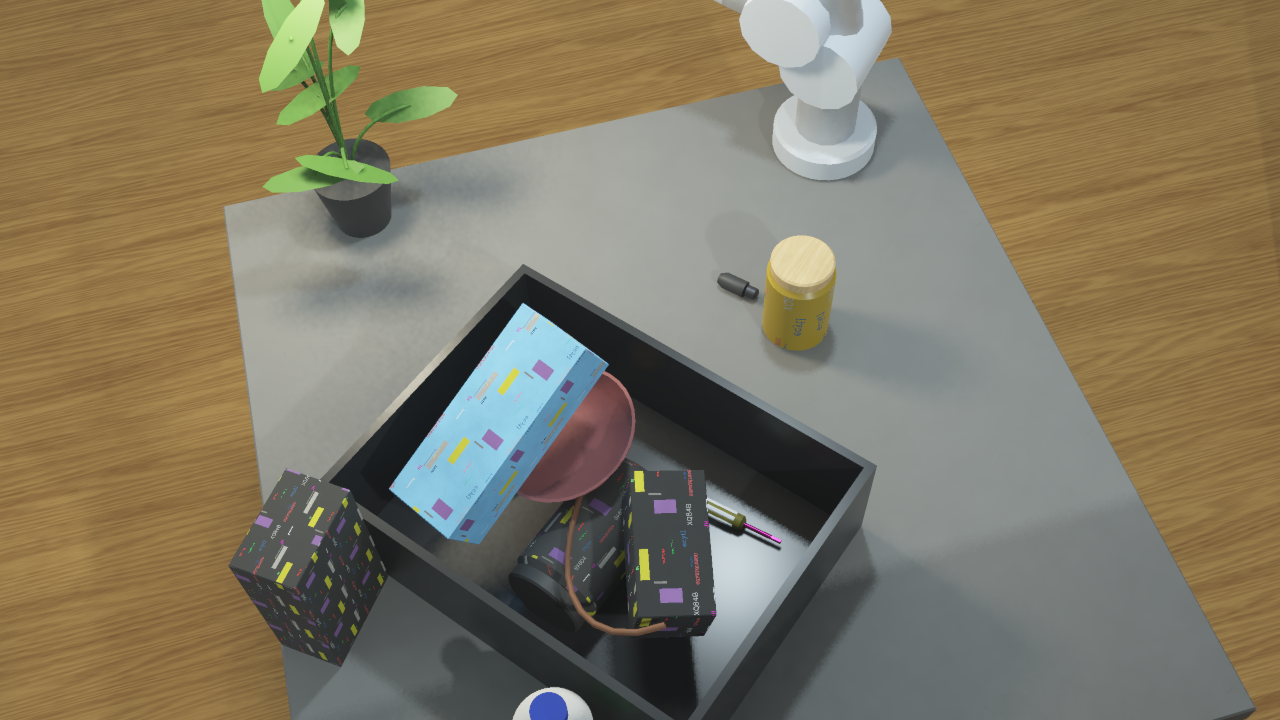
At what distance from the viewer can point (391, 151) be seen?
94.83 inches

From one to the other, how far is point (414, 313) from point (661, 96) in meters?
1.168

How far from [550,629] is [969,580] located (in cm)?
39.4

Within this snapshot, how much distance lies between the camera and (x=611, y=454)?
120.7 cm

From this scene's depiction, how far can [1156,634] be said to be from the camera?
3.951 feet

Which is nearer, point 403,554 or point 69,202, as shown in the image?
point 403,554

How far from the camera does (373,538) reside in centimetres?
118.6

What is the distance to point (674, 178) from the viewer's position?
1521 millimetres

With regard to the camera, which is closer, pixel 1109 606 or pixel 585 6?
pixel 1109 606

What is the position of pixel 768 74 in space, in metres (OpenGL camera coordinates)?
(0.242, 0.539, -2.492)

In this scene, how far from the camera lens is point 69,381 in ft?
7.051

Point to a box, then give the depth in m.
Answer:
[668, 553], 1.101 m

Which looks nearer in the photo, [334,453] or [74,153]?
[334,453]

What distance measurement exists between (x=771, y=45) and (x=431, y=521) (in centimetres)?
61.3

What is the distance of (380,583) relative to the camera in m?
1.240

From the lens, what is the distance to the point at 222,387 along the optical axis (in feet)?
7.005

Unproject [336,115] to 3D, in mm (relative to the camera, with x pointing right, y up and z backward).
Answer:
(-314, 253, -1368)

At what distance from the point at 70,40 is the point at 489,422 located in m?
1.885
